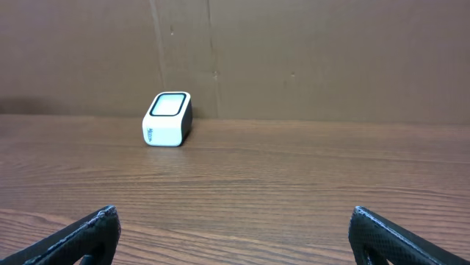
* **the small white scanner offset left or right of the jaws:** left 143 millimetres
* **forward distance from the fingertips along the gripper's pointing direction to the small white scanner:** 399 millimetres
